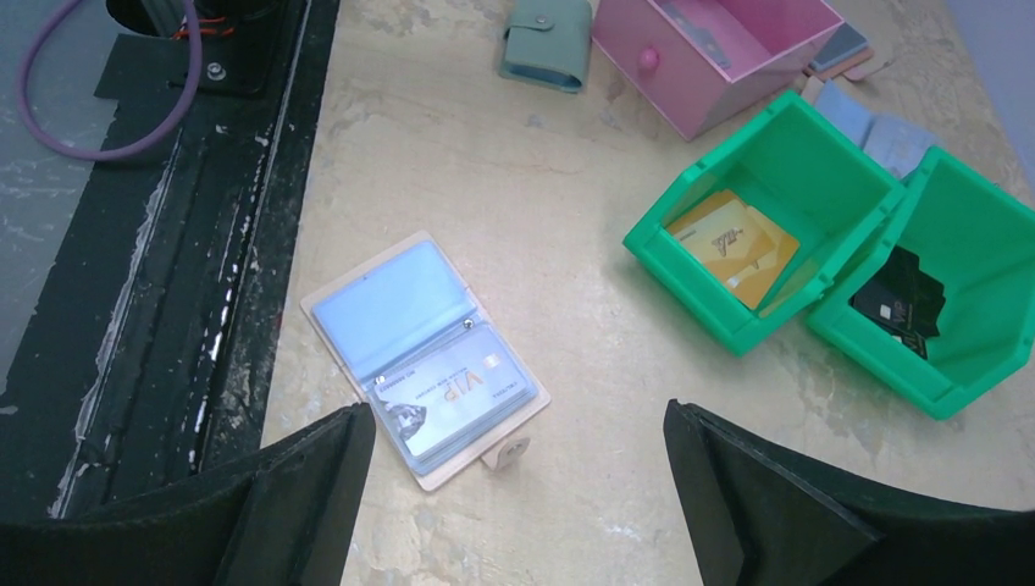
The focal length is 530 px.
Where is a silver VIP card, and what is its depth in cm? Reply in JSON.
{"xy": [447, 390], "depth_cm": 34.7}
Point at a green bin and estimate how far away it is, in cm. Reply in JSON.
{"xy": [961, 222], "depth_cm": 43.9}
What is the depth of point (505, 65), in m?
0.470
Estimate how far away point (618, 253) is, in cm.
42.7
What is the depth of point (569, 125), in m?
0.472
